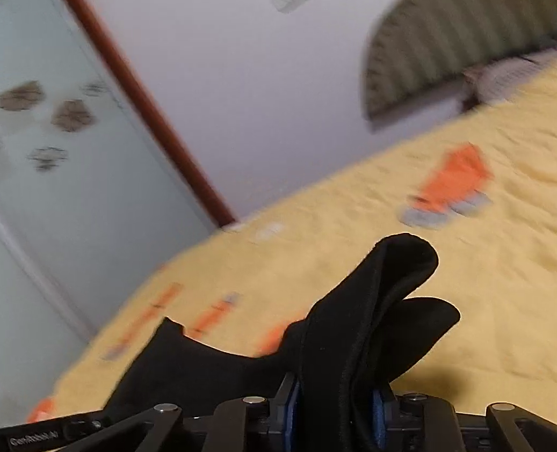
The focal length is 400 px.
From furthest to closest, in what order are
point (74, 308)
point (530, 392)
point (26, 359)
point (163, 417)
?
point (74, 308)
point (26, 359)
point (530, 392)
point (163, 417)

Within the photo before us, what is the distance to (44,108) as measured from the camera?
3.999 feet

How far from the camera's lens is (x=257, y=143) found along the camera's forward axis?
1.548m

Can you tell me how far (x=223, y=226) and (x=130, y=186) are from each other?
1.540ft

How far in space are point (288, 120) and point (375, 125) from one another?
12.58 inches

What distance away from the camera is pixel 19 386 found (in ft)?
2.690

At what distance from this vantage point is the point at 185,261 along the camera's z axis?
35.38 inches

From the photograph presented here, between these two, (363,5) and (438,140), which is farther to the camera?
(363,5)

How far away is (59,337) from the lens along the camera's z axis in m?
0.976

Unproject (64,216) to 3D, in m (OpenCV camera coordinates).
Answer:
(-0.685, -0.052, 1.150)

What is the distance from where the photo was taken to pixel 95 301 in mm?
1126

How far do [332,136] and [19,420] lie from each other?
52.63 inches

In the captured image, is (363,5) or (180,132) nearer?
(363,5)

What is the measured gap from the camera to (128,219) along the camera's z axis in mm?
1368

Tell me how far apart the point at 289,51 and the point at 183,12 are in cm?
47.2

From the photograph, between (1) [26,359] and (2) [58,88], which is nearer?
(1) [26,359]

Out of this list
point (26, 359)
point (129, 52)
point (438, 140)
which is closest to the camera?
point (438, 140)

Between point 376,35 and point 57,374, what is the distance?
1372 millimetres

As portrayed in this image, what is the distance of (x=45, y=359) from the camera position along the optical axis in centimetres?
91.3

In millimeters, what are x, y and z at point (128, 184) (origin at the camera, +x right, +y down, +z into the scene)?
(-565, -167, 1429)

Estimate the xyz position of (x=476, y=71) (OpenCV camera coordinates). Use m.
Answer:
(0.561, -0.482, 1.023)

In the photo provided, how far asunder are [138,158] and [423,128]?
1.066 meters

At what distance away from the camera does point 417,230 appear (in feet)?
1.209
